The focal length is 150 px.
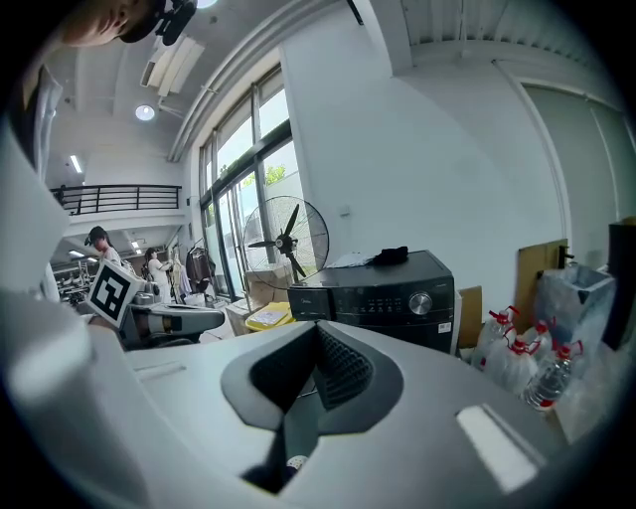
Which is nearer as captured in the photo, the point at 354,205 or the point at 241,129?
the point at 354,205

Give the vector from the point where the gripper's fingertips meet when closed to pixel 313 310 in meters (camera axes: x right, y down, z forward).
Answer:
(-0.010, 0.181, 0.445)

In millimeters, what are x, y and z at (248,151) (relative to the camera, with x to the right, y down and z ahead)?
(-1179, -1680, 2172)

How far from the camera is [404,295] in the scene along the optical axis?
393 mm

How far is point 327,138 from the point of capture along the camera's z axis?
124.7 cm

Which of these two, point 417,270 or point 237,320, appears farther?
point 237,320

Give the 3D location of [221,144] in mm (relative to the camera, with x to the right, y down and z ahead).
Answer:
(-2389, -2596, 2877)

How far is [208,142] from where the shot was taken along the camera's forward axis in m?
3.240

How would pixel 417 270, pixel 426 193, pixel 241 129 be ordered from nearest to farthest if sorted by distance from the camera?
pixel 417 270
pixel 426 193
pixel 241 129

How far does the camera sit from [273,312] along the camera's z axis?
106.5 centimetres

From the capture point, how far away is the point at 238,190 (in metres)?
2.609

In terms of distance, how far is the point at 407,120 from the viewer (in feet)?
2.869

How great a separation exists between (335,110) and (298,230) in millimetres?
1252

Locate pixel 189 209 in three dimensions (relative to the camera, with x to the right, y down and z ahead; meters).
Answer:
(-3.580, -1.126, 3.355)

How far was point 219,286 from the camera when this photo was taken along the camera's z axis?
3454mm

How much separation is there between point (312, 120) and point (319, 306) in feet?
5.716

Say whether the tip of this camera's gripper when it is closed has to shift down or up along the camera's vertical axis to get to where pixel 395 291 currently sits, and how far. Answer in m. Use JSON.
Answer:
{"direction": "down", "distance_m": 0.072}

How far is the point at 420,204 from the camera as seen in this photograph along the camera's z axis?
3.142 feet

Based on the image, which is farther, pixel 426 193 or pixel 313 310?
pixel 426 193

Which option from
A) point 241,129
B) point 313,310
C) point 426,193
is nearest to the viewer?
point 313,310

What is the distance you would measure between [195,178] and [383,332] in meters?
5.260

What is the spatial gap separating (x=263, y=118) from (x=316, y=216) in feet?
7.943

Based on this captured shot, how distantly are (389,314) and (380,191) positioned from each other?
3.248 feet

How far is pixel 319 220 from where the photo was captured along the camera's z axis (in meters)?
1.196

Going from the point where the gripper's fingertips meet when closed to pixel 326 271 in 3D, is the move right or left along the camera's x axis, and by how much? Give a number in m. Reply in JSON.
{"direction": "right", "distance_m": 0.053}

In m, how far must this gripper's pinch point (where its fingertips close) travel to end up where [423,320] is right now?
0.445

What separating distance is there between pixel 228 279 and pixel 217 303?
611 millimetres
